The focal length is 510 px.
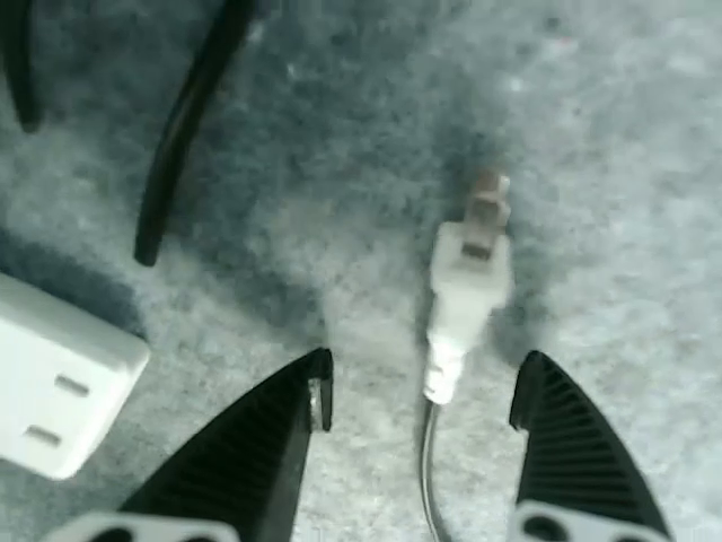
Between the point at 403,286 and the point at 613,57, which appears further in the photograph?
the point at 403,286

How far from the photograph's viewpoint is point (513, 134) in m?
0.100

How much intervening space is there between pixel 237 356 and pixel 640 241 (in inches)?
3.77

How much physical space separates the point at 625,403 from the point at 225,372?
10.1 cm

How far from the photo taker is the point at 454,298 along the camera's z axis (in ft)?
0.351

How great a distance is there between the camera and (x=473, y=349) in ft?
0.400

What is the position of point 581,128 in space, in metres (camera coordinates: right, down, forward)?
(0.040, -0.028, 0.099)

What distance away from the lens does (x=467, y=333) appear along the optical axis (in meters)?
0.112

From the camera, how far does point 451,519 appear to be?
150 millimetres

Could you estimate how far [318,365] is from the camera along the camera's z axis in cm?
11.2

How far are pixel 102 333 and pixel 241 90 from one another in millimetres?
63

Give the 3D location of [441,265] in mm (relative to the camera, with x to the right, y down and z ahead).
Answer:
(14, -1, 105)

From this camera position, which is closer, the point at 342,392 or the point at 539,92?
the point at 539,92

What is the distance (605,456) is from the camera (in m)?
0.086

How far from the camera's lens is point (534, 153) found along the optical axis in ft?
0.332

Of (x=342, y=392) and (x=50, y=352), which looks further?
(x=342, y=392)

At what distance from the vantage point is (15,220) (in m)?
0.110

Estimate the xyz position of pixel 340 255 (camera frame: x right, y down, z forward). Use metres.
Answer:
(-0.008, -0.004, 0.112)

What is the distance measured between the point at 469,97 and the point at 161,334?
8.8 centimetres

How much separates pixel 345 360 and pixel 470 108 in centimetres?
6.5
